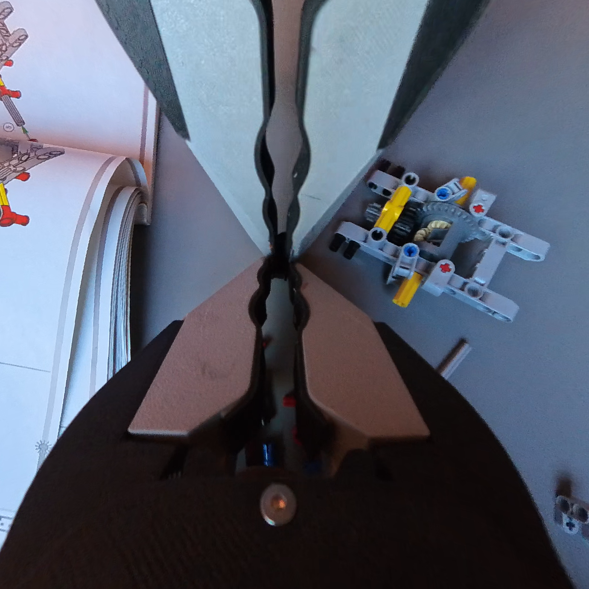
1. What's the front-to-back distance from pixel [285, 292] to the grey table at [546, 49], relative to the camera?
34mm
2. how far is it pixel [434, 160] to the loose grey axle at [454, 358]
106mm
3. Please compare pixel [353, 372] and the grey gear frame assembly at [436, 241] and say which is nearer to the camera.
pixel [353, 372]
